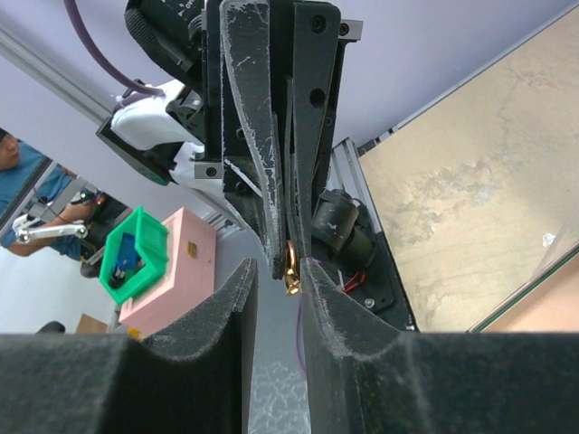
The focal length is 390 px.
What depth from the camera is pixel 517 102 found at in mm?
581

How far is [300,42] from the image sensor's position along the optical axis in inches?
6.96

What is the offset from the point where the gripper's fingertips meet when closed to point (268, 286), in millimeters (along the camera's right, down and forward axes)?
(-35, 110, 576)

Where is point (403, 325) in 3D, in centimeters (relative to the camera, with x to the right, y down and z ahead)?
(14.6, 14.0, 50.7)

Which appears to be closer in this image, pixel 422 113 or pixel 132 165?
pixel 132 165

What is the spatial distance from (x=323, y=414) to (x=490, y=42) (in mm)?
779

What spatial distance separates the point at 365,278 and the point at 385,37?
407mm

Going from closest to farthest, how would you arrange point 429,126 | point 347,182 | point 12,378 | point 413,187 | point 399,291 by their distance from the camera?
point 12,378 < point 399,291 < point 413,187 < point 429,126 < point 347,182

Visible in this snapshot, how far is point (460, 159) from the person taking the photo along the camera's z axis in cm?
59.5

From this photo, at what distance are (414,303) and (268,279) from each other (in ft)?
0.988

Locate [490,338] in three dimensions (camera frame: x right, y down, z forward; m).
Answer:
(0.017, 0.011, 0.034)

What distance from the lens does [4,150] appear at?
1226 millimetres

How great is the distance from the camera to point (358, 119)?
0.774 meters

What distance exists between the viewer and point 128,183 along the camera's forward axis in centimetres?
87.7

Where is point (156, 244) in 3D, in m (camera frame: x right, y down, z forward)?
(-0.272, 0.056, 0.794)

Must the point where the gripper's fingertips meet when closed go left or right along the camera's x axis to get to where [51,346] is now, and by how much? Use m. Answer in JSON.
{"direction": "left", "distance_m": 0.016}

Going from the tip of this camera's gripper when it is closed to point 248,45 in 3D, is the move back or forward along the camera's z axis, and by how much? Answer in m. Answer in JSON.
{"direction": "forward", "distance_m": 0.024}

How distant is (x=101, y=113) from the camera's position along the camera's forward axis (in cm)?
74.1

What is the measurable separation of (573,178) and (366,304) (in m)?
0.294

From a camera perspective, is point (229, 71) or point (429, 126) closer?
point (229, 71)

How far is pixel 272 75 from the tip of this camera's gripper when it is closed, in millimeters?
89

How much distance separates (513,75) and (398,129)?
20.2 centimetres

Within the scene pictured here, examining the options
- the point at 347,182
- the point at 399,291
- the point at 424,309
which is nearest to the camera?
the point at 424,309

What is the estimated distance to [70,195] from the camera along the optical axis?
3.796 feet

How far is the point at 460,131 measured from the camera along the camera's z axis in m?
0.623

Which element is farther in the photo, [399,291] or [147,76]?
[147,76]
